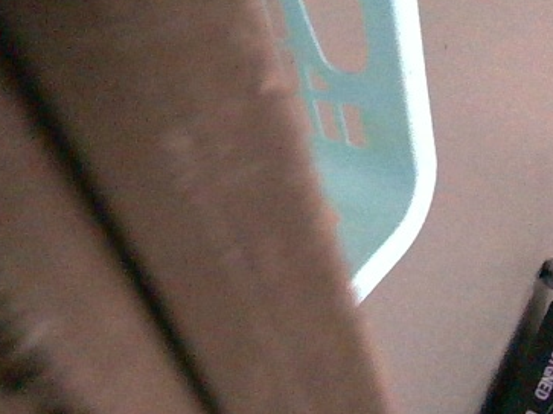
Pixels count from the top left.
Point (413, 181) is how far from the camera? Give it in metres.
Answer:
Somewhere near 0.290 meters.
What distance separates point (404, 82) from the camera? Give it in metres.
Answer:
Point (404, 82) sits about 0.260 meters away.
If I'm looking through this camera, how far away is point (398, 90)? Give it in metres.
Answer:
The depth is 0.264 meters.
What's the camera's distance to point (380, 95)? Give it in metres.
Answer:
Roughly 0.271 meters from the viewpoint.
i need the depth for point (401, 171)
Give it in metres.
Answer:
It's 0.292 meters away.
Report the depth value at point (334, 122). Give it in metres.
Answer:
Looks like 0.298 meters.
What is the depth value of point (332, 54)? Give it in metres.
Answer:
Around 0.273 meters.
